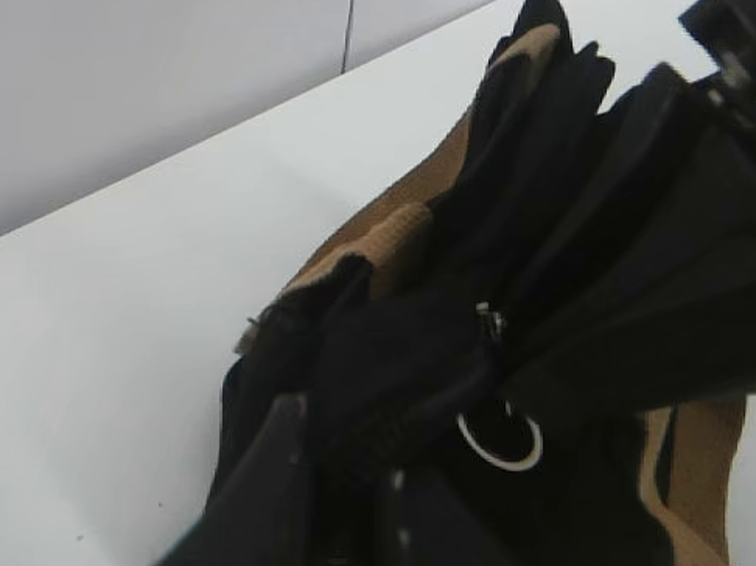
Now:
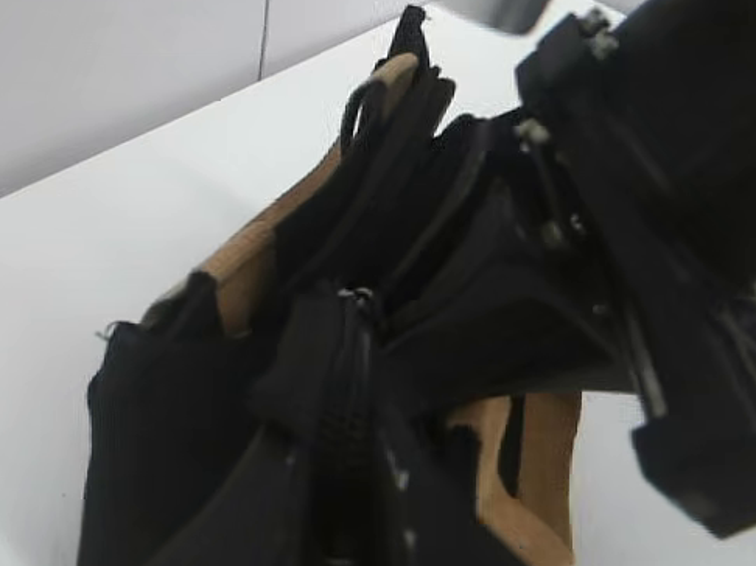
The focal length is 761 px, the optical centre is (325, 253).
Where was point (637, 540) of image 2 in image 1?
out of view
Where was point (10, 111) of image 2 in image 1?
[96, 105]
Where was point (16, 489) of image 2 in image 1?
[117, 499]
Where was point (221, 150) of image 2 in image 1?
[311, 141]
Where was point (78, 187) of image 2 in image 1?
[167, 182]
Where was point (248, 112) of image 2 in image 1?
[336, 103]
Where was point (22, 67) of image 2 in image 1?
[109, 59]
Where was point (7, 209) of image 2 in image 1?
[96, 205]
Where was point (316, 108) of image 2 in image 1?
[407, 96]
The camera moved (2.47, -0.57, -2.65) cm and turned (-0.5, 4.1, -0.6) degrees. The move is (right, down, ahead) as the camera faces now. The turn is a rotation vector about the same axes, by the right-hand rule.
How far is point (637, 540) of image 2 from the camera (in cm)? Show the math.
Same point in image 1: out of view, so can't triangulate
Depth: about 33.1 cm
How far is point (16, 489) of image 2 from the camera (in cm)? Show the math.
Same point in image 1: (117, 499)
Lens distortion: small
Without the rotation = (117, 499) rotated by (0.5, -4.1, 0.6) degrees = (55, 495)
Shift in x = 55 - 16 = 39 px
Pixels from centre = 55 - 325 = -270 px
Depth = (focal length * move right - pixels from centre * move ahead) / shift = (761 * 2.47 - (-270) * (-2.65)) / 39 = (1879.67 - 715.5) / 39 = 1164.17 / 39 = 29.9 cm
